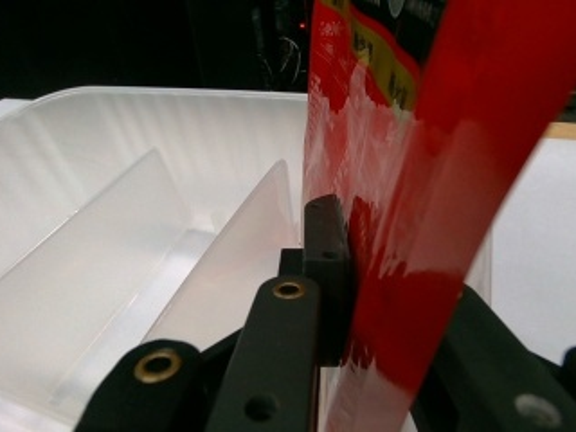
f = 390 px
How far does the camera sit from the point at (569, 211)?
Its depth is about 228 millimetres.
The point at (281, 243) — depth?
About 209 millimetres from the camera.
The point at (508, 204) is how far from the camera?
Somewhere near 241 millimetres.
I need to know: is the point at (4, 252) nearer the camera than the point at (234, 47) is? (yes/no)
Yes.
